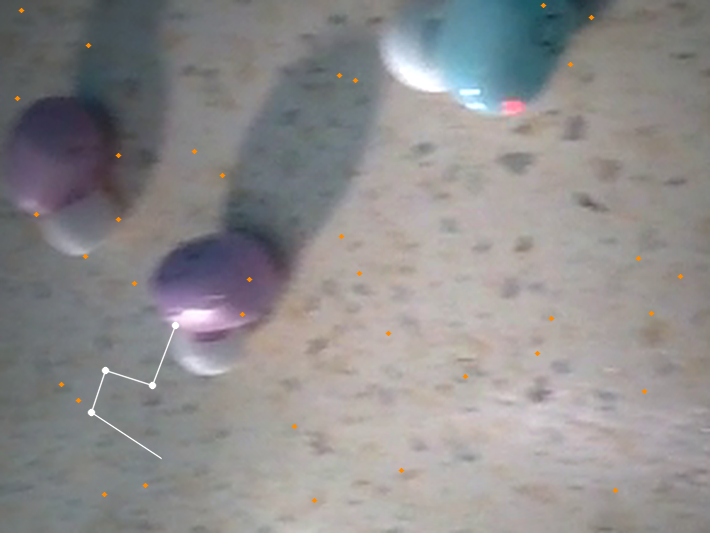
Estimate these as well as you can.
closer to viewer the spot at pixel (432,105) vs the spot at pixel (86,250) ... spot at pixel (432,105)
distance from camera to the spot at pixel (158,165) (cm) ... 17
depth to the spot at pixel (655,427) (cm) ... 13
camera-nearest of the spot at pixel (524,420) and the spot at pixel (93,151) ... spot at pixel (524,420)
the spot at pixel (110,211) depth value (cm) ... 17
